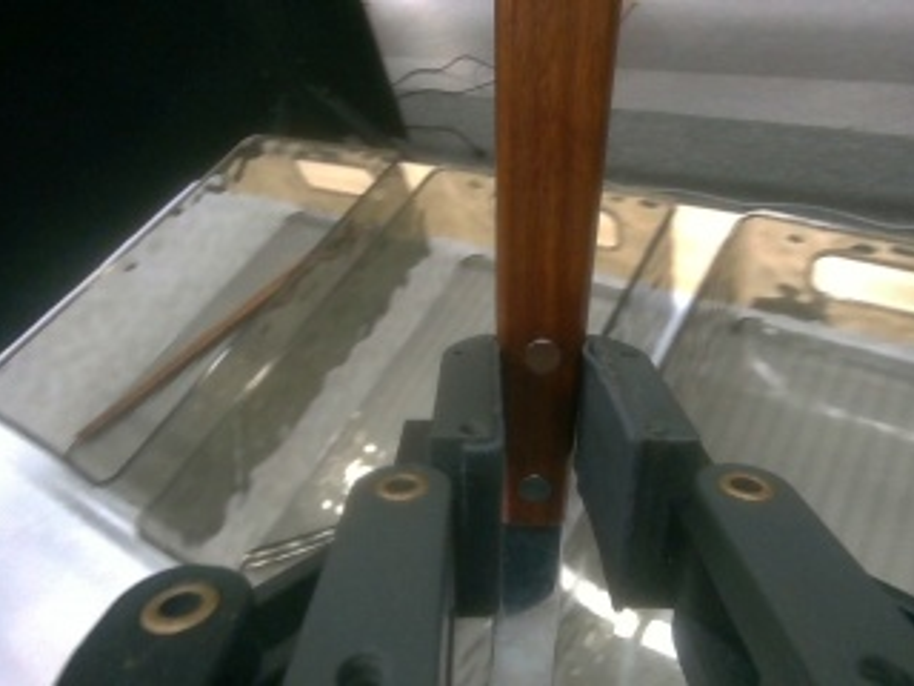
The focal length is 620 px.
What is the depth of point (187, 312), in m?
0.47
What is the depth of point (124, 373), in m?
0.44
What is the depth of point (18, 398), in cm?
38.6
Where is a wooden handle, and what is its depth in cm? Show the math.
Position in the image: (532, 341)
Edges: (498, 262), (592, 262)
Apparent size = 592 − 498 = 94 px
True size ≈ 1.3 cm
Distance from the camera = focal length × true size / apparent size = 620 × 1.3 / 94 = 8.6 cm
